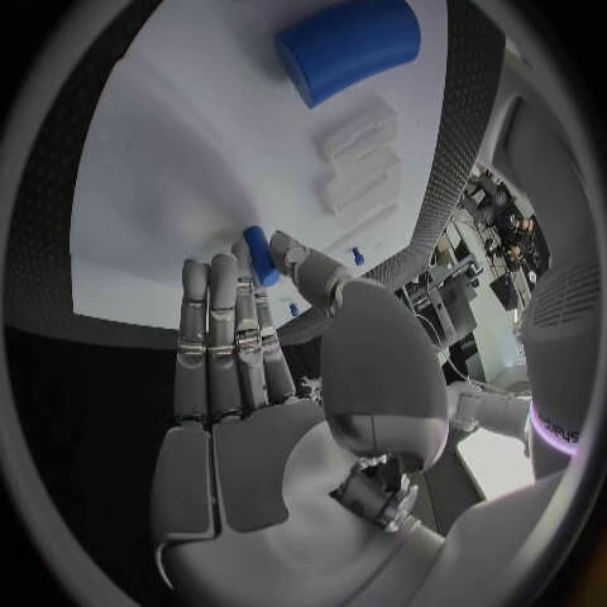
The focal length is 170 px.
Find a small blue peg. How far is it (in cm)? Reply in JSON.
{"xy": [261, 254], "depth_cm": 12.0}
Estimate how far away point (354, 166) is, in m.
0.118
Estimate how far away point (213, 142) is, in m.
0.072
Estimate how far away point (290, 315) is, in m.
0.377
